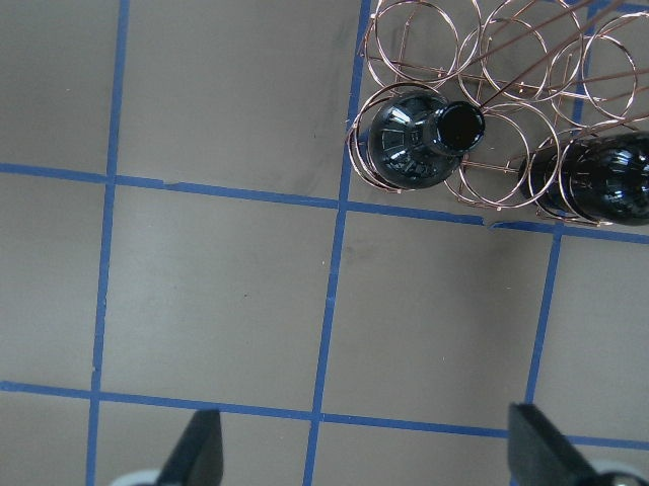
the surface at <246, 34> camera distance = 47.7 centimetres
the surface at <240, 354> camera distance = 51.6 centimetres
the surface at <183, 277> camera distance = 50.4 centimetres
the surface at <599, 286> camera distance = 51.8 centimetres
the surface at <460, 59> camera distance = 48.9 centimetres
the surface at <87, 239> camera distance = 49.6 centimetres
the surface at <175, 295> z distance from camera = 50.6 centimetres
